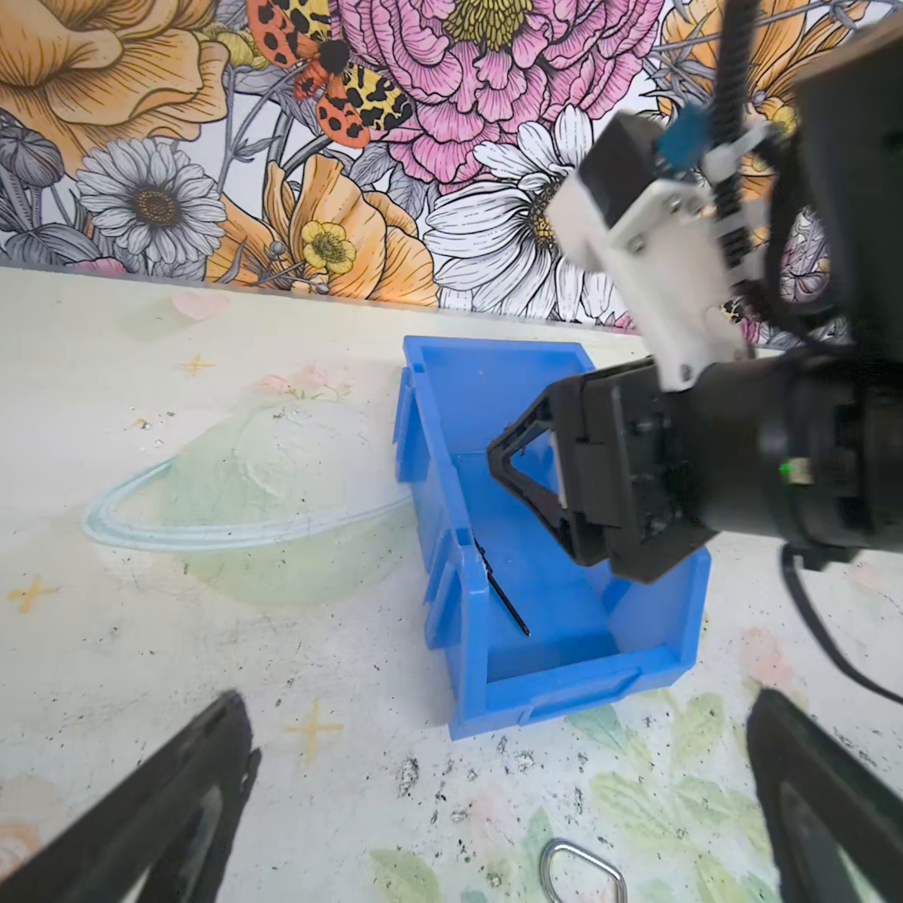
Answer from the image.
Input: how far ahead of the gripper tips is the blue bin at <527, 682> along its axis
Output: 136 millimeters
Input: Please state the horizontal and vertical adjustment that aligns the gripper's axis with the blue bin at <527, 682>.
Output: 16 millimeters right, 156 millimeters down
